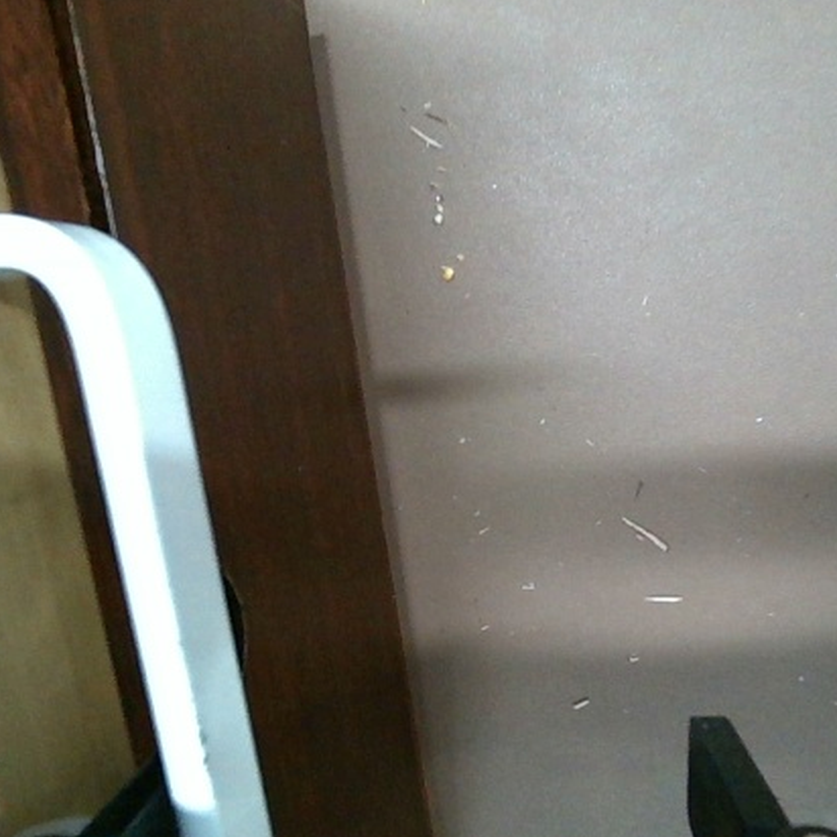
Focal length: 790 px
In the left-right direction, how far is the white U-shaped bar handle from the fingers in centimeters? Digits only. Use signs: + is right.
-4.3

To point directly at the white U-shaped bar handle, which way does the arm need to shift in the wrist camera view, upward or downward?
up

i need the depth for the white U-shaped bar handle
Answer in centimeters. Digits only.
10.5

